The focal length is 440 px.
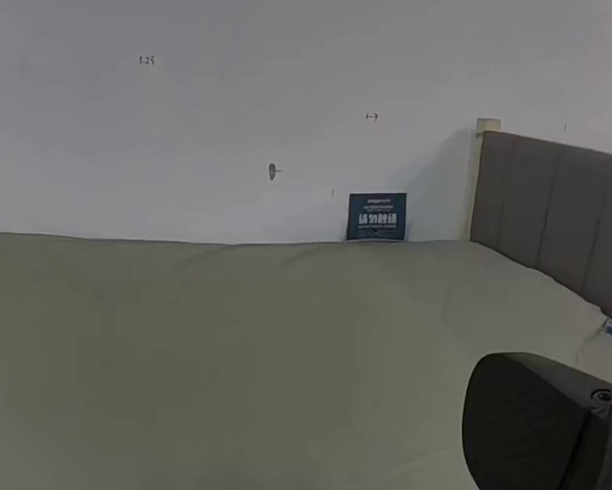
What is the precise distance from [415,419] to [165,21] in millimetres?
1024

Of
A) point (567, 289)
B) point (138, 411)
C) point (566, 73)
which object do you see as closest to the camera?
point (138, 411)

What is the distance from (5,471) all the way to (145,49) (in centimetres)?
98.3

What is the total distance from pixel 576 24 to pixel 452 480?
4.904 feet

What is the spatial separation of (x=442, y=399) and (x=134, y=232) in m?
0.890

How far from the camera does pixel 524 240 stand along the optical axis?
39.57 inches

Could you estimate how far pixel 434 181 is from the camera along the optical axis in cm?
129.3

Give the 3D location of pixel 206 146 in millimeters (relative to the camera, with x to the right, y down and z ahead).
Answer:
(-257, -254, 1107)

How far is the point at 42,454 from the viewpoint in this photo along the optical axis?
40.4 cm

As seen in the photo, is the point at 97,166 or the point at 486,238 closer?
the point at 97,166

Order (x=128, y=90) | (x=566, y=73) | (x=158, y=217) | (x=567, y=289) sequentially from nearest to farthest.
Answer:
(x=567, y=289), (x=128, y=90), (x=158, y=217), (x=566, y=73)

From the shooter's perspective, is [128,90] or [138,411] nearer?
[138,411]

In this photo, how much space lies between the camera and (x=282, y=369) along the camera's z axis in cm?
64.1

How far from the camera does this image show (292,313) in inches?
31.75

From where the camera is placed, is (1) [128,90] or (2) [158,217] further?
(2) [158,217]

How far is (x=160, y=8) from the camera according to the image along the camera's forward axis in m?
0.956

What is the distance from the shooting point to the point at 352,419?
1.800 feet

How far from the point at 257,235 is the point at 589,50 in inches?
52.59

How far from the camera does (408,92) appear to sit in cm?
118.5

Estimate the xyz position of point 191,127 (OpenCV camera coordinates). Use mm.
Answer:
(-295, -301, 1080)

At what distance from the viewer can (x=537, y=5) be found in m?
1.193

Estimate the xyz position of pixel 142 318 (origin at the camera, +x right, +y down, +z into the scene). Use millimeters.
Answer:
(-274, 135, 724)

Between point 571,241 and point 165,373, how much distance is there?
80.8 centimetres
